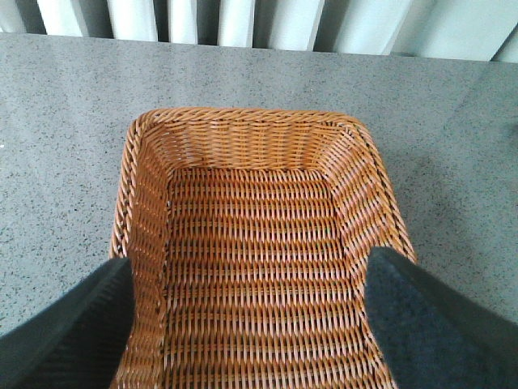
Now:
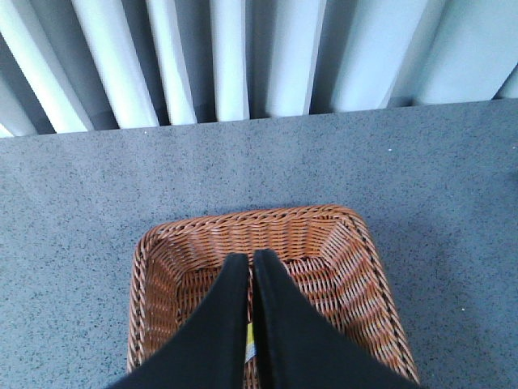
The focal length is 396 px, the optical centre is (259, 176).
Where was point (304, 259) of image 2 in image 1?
[302, 170]
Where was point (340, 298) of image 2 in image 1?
[336, 207]
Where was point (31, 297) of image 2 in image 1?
[7, 176]
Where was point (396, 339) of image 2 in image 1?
[398, 232]
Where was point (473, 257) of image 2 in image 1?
[469, 189]
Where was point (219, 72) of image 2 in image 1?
out of view
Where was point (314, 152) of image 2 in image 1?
[316, 83]
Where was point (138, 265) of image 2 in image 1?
[132, 141]
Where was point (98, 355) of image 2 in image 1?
[76, 236]
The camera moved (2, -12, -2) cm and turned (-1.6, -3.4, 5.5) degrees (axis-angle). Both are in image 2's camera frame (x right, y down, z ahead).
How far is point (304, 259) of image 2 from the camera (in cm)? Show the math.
In image 1: (302, 170)
Lens distortion: small
Without the rotation = (302, 170) rotated by (1.6, 3.4, -5.5) degrees = (325, 154)
Disparity in y = 154 - 259 = -105 px
Pixels from centre = 154 - 176 = -22 px
Depth = (focal length * move down - pixels from centre * move ahead) / disparity = (396 * (-12) - (-22) * (-2)) / (-105) = (-4752 - 44) / (-105) = -4796 / (-105) = 45.7 cm
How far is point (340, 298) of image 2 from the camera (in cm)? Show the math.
In image 1: (336, 207)
Lens distortion: small
Without the rotation = (336, 207) rotated by (1.6, 3.4, -5.5) degrees = (363, 188)
Disparity in y = 188 - 298 = -110 px
Pixels from centre = 188 - 176 = 12 px
Depth = (focal length * move down - pixels from centre * move ahead) / disparity = (396 * (-12) - 12 * (-2)) / (-110) = (-4752 - (-24)) / (-110) = -4728 / (-110) = 43.0 cm
